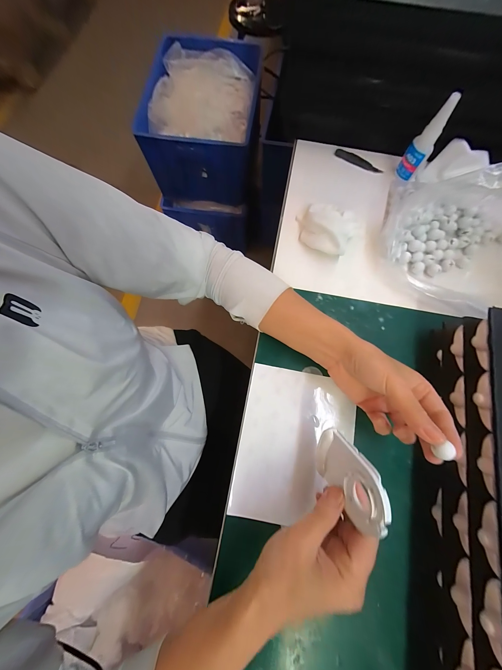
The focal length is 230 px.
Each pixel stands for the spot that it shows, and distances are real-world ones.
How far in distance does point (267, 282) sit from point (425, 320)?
23.7 cm

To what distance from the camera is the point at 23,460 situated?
0.528ft

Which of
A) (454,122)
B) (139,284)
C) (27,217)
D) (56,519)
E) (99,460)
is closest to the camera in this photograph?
(27,217)

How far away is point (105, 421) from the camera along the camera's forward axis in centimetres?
21.9

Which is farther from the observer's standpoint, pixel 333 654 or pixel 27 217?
pixel 333 654

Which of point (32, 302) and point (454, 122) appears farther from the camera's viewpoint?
point (454, 122)

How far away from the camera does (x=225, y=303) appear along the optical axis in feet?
0.987

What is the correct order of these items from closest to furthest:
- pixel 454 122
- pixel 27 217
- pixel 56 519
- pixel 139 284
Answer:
pixel 27 217 → pixel 56 519 → pixel 139 284 → pixel 454 122

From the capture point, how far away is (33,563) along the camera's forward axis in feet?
0.515

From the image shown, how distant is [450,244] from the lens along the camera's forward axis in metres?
0.346

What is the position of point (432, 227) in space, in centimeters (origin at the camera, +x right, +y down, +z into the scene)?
(27.4, -16.1, 34.7)

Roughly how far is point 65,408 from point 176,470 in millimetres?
254

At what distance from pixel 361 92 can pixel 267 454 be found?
0.503 metres

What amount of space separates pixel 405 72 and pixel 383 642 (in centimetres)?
66.3

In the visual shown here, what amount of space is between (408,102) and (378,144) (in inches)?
2.39

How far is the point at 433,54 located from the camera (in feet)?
0.938

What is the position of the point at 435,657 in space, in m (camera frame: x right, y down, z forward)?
(0.181, 0.317, 0.226)

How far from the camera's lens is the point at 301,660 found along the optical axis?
23.2 cm

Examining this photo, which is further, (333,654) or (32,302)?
(333,654)

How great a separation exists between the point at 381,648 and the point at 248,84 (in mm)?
1429

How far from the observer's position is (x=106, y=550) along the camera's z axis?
0.801m

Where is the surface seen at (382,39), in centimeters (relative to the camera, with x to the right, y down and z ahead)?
(15.8, -35.5, 27.6)

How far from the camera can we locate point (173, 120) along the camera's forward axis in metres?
0.877
